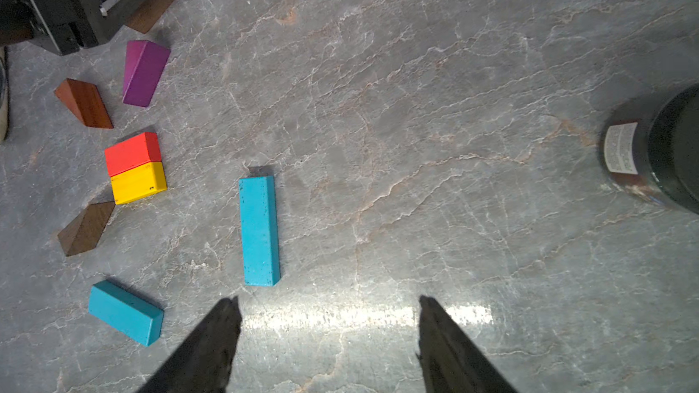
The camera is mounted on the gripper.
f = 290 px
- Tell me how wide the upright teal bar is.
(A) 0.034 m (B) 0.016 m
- (A)
